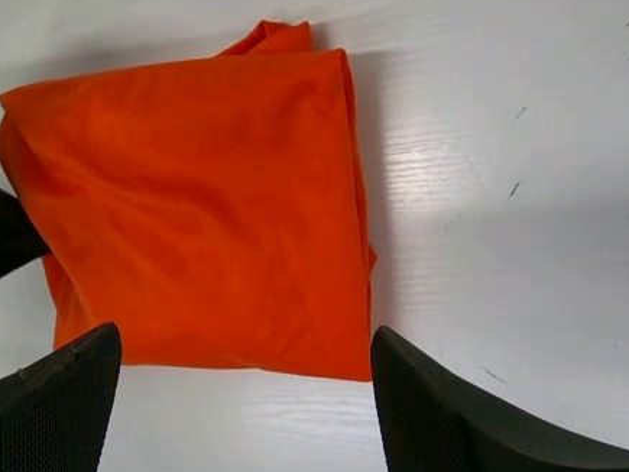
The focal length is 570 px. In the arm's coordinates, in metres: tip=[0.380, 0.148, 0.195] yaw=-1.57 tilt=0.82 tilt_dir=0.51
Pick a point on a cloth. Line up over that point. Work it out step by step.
Cloth: pixel (193, 190)
Where the gripper would land: (410, 248)
Error right in the picture ≈ -0.110 m
Error up in the picture ≈ 0.030 m
Picture right, in the arm's axes = (cos(yaw), sin(yaw)) = (cos(-1.57), sin(-1.57)) = (0.001, -1.000)
Picture up, in the arm's axes = (-sin(yaw), cos(yaw)) = (1.000, 0.001)
Move = error right · picture right + error up · picture up = -0.110 · (0.001, -1.000) + 0.030 · (1.000, 0.001) = (0.030, 0.110) m
Goal = tip + move = (0.380, 0.148) + (0.030, 0.110) = (0.410, 0.258) m
Distance to move = √(0.030² + 0.110²) = 0.114 m
Lined up before moving (within 0.02 m)? 0.114 ≥ 0.02, so no
